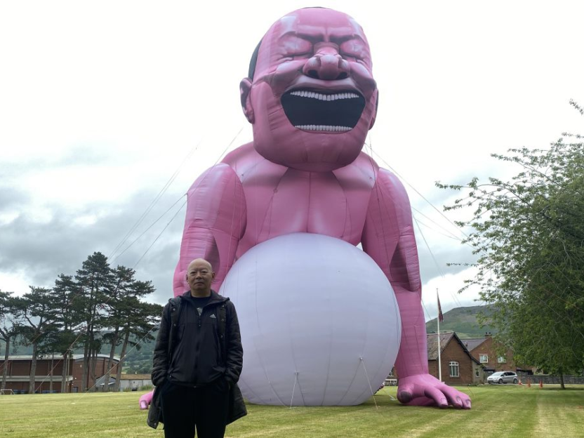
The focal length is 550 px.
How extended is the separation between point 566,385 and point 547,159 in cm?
3239

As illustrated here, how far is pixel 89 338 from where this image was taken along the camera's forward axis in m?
35.1

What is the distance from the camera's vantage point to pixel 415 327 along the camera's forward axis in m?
10.1

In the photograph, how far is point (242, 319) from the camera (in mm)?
8340

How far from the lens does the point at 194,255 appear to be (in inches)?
358

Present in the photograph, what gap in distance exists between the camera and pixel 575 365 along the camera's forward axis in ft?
70.4

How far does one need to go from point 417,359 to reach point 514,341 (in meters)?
9.24

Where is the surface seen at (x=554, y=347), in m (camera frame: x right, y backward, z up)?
(6.36, -13.49, -3.12)

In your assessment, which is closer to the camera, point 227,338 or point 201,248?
point 227,338

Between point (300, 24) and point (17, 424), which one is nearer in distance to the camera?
point (17, 424)

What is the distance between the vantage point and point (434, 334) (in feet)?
146

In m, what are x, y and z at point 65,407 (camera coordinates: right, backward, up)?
(-4.38, -10.70, -3.64)

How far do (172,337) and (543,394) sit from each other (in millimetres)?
19660

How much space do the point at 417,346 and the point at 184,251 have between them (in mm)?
4510

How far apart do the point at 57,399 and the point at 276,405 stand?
10.3 m

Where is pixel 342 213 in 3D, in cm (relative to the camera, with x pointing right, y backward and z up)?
(91, -993, 11)

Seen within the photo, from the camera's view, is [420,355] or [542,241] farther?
[542,241]

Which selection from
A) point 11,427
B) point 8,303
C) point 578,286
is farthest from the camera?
point 8,303

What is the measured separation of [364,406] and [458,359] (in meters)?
34.1

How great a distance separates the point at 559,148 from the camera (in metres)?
14.2

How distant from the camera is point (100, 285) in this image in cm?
3725

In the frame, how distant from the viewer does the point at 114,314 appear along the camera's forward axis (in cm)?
3466

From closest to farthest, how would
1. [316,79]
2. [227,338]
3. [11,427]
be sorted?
[227,338] < [11,427] < [316,79]
